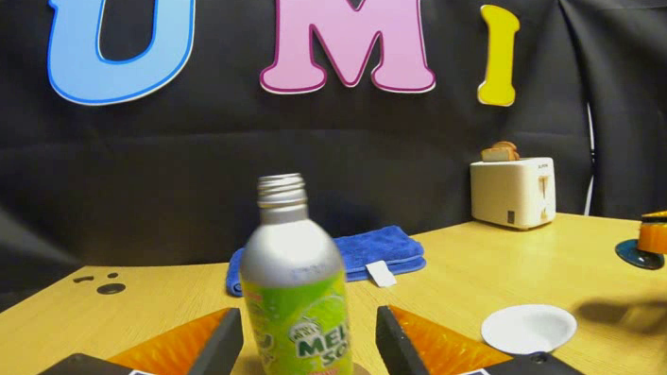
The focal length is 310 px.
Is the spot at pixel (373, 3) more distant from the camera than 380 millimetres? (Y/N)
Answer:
Y
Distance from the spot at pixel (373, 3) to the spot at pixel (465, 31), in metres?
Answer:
From the spot at pixel (465, 31) to the spot at pixel (373, 3) it is 0.253 metres.
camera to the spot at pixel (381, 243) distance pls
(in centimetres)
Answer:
The spot at pixel (381, 243) sits 53.9 centimetres from the camera.
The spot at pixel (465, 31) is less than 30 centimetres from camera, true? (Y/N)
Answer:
N
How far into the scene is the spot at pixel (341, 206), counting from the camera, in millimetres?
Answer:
Looking through the camera, the spot at pixel (341, 206) is about 575 millimetres away.
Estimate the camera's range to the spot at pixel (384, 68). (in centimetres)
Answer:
Along the camera's viewing axis, the spot at pixel (384, 68) is 51.9 centimetres out.
